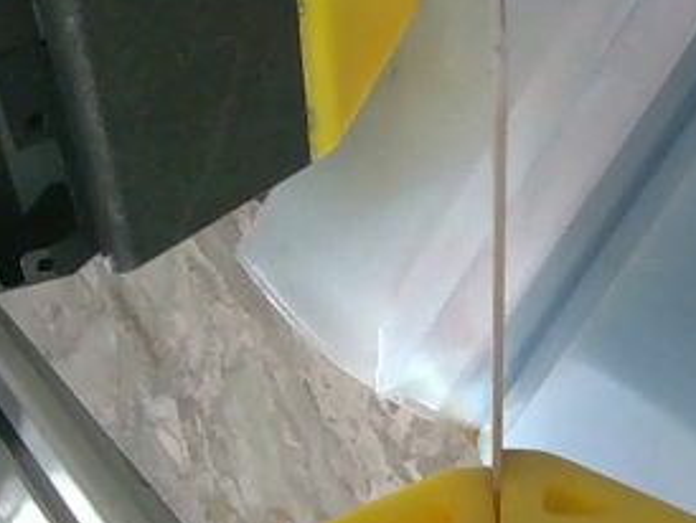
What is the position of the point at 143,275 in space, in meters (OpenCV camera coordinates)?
(-0.051, 0.003, 0.265)

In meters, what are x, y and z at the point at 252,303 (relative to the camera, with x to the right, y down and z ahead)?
(-0.021, 0.009, 0.235)

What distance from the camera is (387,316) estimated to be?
18.0cm

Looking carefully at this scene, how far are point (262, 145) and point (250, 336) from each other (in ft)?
0.29

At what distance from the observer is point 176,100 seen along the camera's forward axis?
0.14m

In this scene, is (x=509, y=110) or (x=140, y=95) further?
(x=509, y=110)

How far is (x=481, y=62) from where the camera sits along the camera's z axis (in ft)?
0.55

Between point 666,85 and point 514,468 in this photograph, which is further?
point 666,85

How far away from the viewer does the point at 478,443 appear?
0.19 metres

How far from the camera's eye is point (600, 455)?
16.0 centimetres

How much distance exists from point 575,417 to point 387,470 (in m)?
0.06

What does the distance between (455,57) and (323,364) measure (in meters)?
0.08

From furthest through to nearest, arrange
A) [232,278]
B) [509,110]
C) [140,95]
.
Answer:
[232,278], [509,110], [140,95]

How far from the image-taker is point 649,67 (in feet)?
0.48

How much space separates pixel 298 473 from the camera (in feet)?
0.74

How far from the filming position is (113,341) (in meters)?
0.28

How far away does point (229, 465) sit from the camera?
24.2 cm

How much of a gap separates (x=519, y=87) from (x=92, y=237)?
72mm

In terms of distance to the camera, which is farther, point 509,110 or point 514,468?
point 509,110

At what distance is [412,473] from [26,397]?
0.492ft

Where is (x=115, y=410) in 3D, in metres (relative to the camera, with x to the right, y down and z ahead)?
(-0.059, 0.038, 0.275)

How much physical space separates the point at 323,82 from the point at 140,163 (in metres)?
0.03

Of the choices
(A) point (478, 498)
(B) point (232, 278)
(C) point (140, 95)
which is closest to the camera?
(A) point (478, 498)
